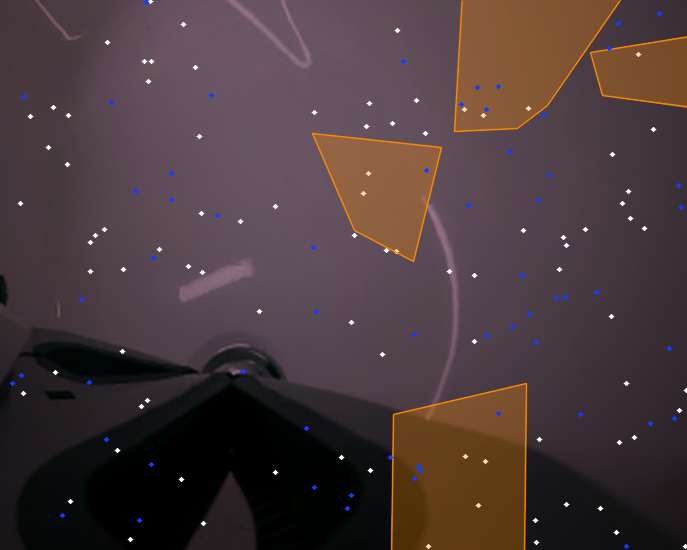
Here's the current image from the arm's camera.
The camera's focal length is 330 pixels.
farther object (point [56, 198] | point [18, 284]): Point [56, 198].
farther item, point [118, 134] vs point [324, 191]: Point [118, 134].
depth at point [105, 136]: 312 millimetres.
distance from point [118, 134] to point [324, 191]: 281 millimetres.
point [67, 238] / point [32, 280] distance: 63 millimetres.
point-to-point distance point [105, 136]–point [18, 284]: 209 millimetres.
